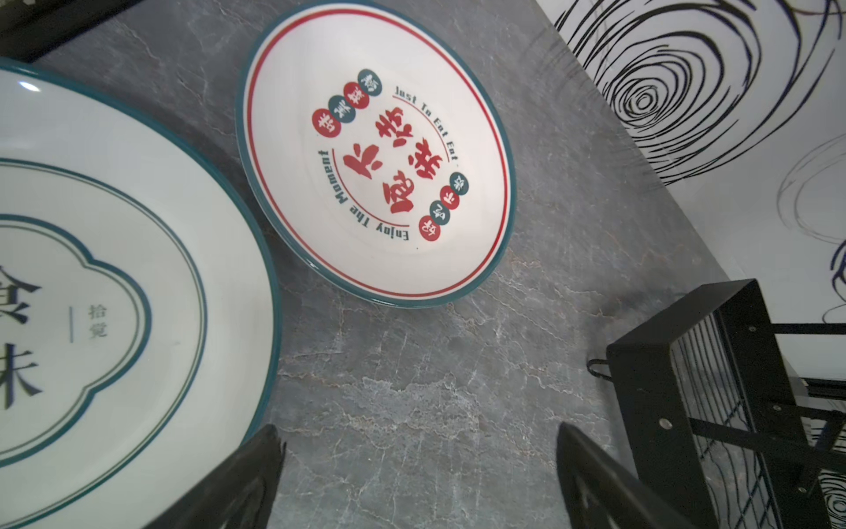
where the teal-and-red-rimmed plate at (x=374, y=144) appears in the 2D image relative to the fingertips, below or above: above
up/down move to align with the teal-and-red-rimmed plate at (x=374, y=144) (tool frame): up by 0.066 m
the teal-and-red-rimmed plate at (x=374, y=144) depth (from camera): 0.210 m
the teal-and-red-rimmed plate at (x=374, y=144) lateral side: left
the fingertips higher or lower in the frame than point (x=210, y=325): lower
